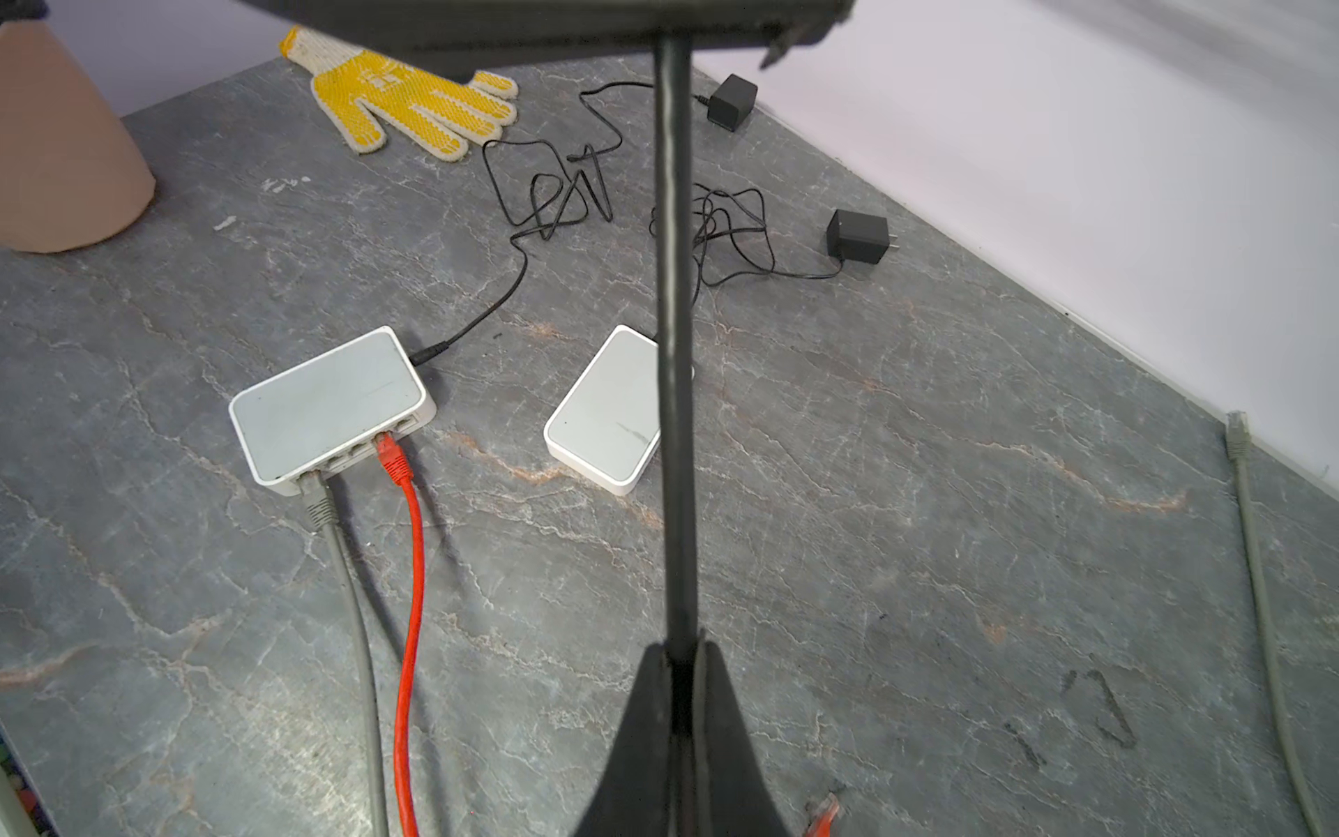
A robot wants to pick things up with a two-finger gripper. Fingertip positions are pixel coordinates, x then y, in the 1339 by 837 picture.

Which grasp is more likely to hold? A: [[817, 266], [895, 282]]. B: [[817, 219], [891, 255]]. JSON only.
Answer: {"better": "B", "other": "misses"}

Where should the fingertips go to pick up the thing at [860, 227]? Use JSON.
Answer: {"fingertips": [[812, 240], [894, 252]]}

